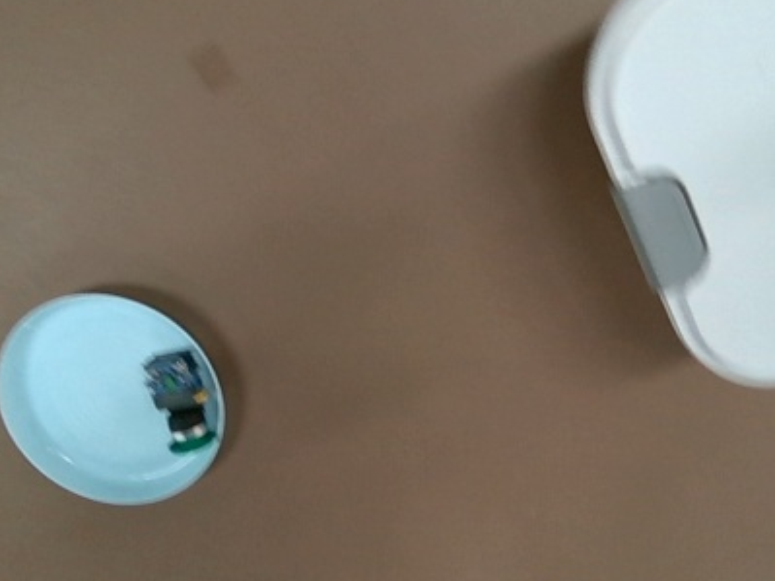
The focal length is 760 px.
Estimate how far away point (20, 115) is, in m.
0.548
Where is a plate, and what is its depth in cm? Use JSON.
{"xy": [76, 409], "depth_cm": 62.3}
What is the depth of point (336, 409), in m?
0.614
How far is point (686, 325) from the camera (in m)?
0.422
